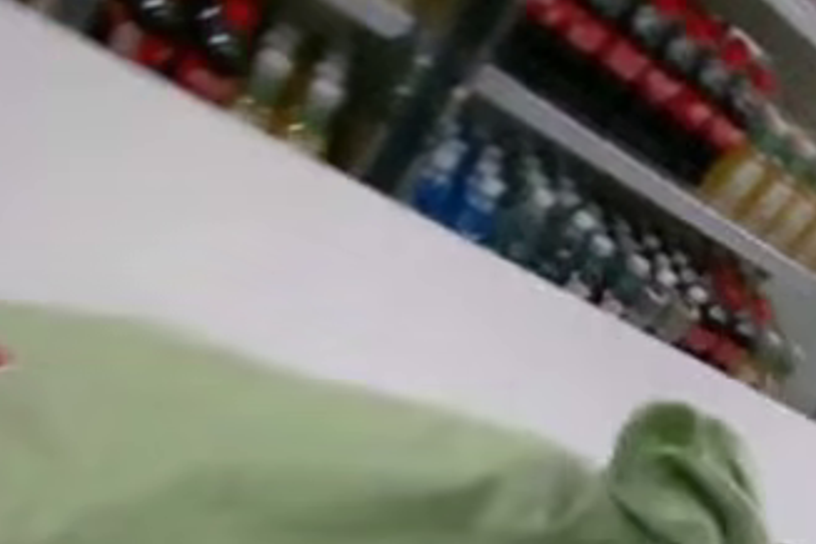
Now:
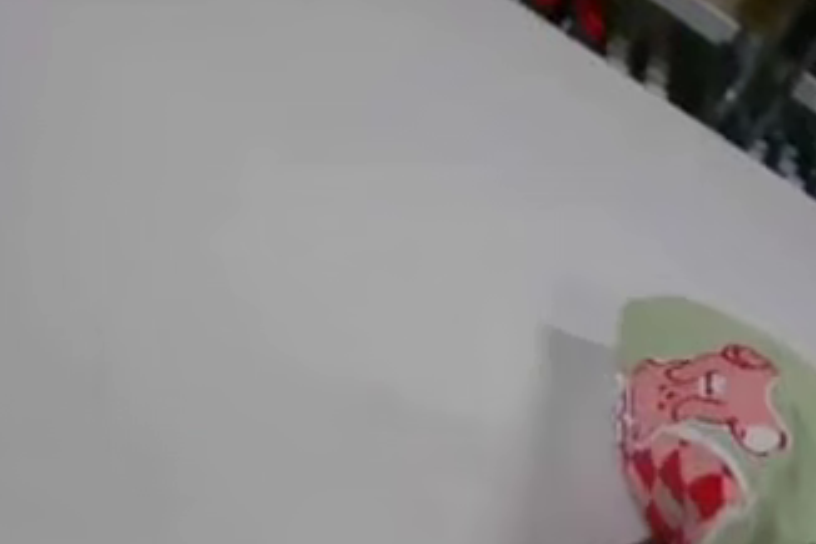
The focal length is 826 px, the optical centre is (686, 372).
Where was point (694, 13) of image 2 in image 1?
[362, 6]
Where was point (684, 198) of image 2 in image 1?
[169, 206]
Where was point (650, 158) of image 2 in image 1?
[126, 160]
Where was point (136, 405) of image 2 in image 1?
out of view
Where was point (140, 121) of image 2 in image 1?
out of view
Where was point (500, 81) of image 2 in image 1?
out of view
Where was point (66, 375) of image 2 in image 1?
out of view
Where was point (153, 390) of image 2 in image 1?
out of view
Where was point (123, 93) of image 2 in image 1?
out of view
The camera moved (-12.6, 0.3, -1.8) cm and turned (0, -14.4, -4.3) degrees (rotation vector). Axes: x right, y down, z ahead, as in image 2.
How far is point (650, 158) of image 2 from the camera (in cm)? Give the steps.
Same point in image 1: (126, 160)
Lens distortion: small
With the camera's turn undone = (126, 160) rotated by (0, 14.4, 4.3) degrees = (404, 156)
Shift in x = 404 - 650 = -246 px
Pixels from centre = 404 - 686 = -282 px
Depth = (focal length * move right - pixels from centre * move ahead) / shift = (826 * (-12.6) - (-282) * (-1.8)) / (-246) = (-10407.6 - 507.6) / (-246) = -10915.2 / (-246) = 44.4 cm
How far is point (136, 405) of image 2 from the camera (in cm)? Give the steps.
Same point in image 1: out of view, so can't triangulate
Estimated depth ~ 17.3 cm
